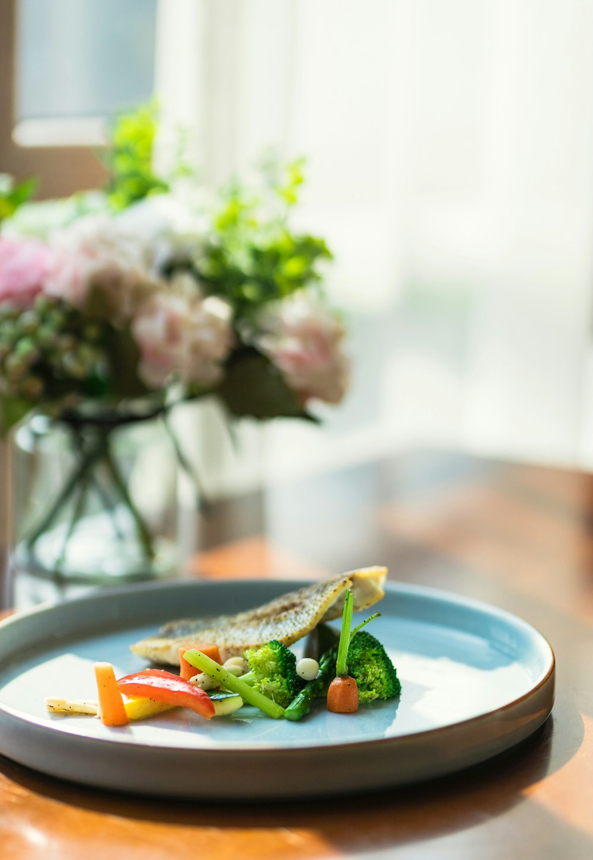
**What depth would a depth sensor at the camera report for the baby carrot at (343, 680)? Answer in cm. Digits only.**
68.6

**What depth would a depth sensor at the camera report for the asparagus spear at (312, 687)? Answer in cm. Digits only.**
69.4

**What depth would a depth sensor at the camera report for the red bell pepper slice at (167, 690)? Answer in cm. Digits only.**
67.2

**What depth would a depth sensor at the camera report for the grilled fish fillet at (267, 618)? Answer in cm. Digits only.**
76.9

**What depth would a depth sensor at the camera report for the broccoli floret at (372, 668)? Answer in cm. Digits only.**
69.6

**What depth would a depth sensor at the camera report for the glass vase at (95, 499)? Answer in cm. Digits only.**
96.6

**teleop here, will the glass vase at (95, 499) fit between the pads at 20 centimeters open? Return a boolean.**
True

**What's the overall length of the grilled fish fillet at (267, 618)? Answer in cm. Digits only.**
12.8

